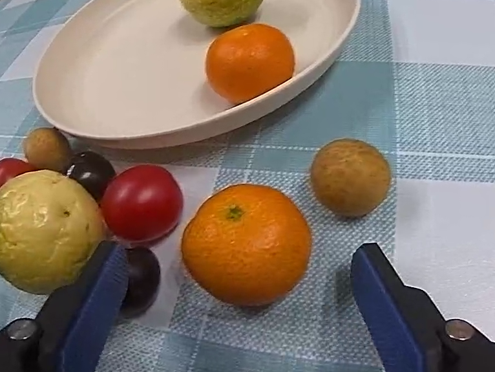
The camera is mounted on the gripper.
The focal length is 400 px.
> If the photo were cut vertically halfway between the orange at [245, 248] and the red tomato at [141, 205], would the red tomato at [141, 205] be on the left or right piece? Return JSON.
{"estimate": "left"}
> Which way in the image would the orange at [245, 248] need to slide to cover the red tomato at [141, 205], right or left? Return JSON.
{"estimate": "left"}
